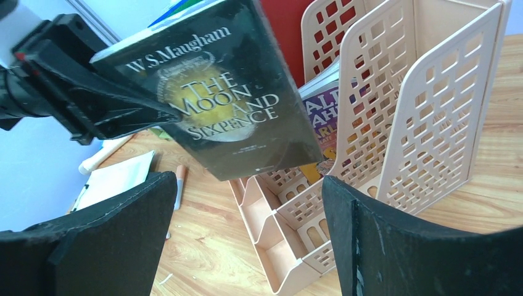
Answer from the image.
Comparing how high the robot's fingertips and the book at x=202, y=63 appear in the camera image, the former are lower.
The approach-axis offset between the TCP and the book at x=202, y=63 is 4.2 inches.
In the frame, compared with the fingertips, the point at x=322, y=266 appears lower.
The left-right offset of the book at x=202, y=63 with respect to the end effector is 1.6 inches left.
